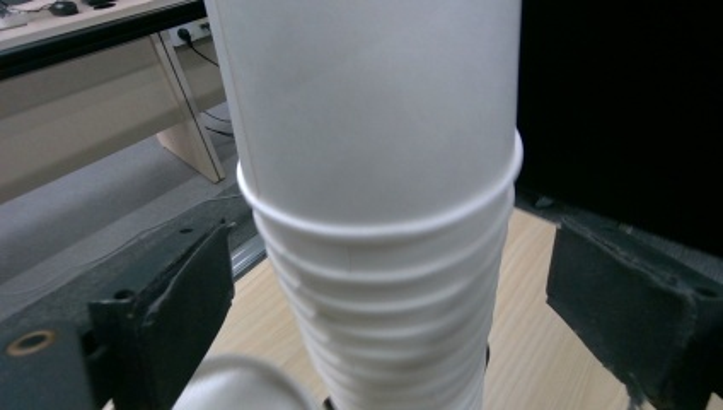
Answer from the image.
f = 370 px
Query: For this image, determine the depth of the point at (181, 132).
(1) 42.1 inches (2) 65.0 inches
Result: 2
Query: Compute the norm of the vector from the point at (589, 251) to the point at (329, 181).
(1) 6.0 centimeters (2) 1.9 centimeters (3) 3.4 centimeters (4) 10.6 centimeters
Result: 1
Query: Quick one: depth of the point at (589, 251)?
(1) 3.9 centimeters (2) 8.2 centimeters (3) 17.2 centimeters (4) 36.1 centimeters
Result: 2
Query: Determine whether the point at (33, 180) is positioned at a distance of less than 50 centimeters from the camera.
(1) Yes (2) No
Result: 2
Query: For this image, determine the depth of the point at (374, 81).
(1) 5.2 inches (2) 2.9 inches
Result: 2
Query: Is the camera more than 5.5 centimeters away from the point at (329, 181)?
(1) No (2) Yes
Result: 2
